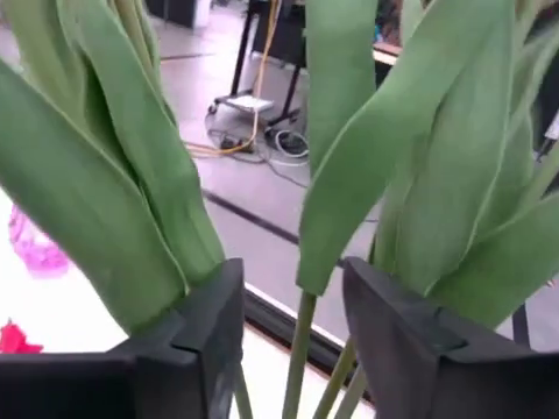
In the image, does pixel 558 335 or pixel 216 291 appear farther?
pixel 558 335

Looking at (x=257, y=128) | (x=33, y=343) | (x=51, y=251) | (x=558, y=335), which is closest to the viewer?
(x=33, y=343)

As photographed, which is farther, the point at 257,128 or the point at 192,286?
the point at 257,128

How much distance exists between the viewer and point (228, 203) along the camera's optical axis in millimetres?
2097

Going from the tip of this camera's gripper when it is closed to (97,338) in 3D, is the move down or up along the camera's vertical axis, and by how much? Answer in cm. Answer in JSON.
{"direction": "down", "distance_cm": 8.5}

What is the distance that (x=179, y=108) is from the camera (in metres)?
3.045

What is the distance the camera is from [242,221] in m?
1.977

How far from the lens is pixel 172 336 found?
0.061m

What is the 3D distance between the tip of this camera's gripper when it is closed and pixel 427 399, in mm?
51

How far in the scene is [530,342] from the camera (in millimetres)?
1759

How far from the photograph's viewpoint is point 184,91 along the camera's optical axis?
3.426 metres

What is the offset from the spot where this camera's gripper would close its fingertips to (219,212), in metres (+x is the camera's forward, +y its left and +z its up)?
(1.892, 0.327, 0.004)

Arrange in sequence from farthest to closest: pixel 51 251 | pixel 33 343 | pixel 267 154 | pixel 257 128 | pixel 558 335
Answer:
pixel 257 128, pixel 267 154, pixel 558 335, pixel 51 251, pixel 33 343

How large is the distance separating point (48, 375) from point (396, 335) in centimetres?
6.1

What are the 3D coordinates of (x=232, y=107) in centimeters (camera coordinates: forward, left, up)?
(330.5, 42.0, 89.8)

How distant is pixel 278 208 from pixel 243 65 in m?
1.950

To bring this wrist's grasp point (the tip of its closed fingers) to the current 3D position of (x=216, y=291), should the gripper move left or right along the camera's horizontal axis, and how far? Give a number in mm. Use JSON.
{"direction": "left", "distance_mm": 18}

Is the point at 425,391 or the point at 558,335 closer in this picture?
the point at 425,391

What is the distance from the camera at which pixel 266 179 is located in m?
2.436

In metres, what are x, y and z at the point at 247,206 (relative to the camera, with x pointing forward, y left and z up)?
(2.112, 0.183, 0.017)

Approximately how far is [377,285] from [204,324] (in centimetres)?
4.1

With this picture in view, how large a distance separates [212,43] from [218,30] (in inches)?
11.68

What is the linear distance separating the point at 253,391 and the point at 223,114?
3.074 meters

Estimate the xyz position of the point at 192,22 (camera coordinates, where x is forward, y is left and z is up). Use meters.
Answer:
(5.096, 1.196, 2.566)

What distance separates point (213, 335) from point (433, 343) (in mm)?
37

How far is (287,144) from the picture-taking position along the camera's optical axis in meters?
2.953

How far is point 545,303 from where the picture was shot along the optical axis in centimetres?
206.4
